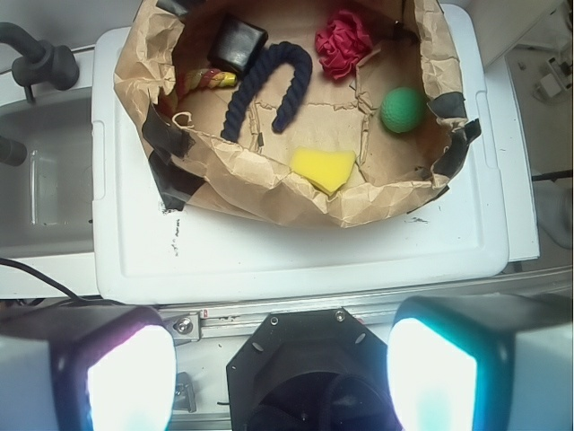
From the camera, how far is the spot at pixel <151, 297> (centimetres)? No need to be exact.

approx. 30 cm

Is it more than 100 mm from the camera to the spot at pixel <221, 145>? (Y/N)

Y

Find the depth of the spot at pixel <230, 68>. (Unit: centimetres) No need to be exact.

approx. 30 cm

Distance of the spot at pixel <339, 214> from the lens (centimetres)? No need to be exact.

approx. 19 cm

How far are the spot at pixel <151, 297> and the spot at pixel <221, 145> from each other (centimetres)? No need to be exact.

approx. 19 cm

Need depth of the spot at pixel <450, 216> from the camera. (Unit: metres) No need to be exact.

approx. 0.30 m

